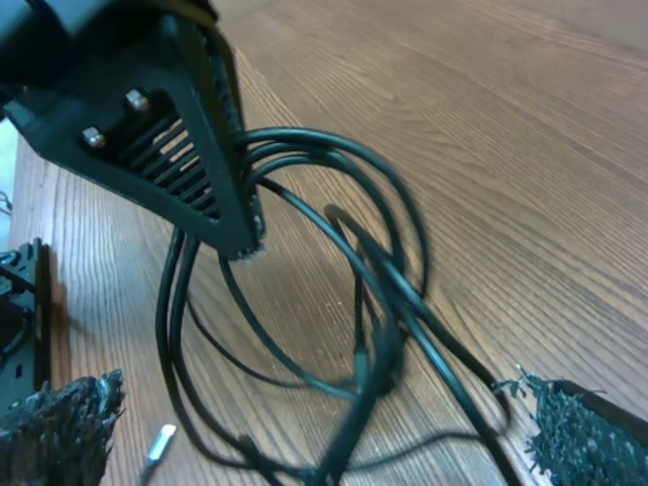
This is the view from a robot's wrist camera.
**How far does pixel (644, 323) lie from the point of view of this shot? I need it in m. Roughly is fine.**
0.32

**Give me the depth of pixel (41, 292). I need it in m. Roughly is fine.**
0.49

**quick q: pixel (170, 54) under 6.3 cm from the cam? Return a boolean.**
false

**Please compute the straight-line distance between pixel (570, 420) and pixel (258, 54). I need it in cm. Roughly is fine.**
78

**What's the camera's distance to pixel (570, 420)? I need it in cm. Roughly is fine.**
9

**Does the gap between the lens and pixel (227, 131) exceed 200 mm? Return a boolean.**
false

